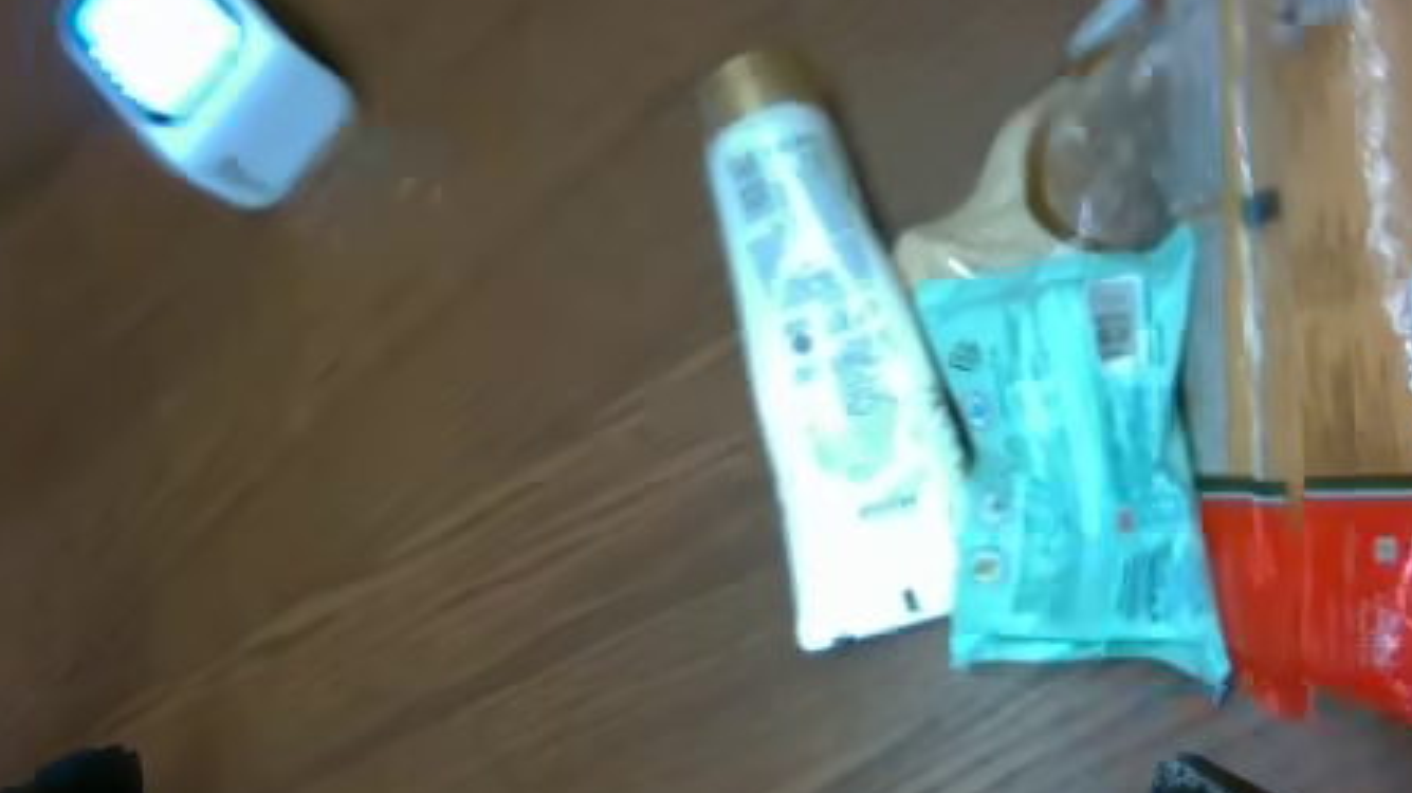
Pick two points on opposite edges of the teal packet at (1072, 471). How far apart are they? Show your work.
Real size ≈ 12.1 cm
Edges: (1055, 259), (1088, 657)
Size in the image = √((1088 − 1055)² + (657 − 259)²) = 399 px
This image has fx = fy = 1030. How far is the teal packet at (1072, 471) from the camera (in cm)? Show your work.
Depth = focal length × real size ÷ size in the image = 1030 × 12.1 ÷ 399 = 31.2 cm
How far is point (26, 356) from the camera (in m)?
0.656
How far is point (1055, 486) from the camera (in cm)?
31.2
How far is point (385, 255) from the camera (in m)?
0.514
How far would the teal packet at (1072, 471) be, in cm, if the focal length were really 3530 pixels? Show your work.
Depth = focal length × real size ÷ size in the image = 3530 × 12.1 ÷ 399 = 107.1 cm
